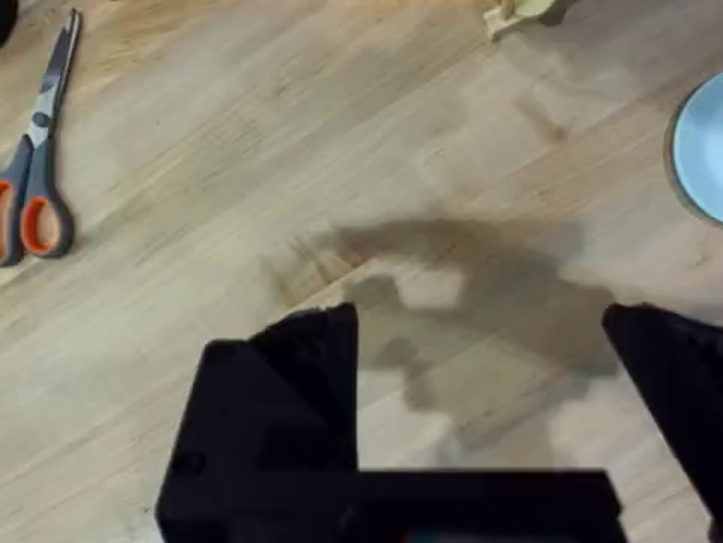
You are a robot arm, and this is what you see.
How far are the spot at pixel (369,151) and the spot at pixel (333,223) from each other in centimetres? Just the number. 6
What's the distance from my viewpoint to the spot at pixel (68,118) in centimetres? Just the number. 44
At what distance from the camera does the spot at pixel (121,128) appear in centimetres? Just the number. 43
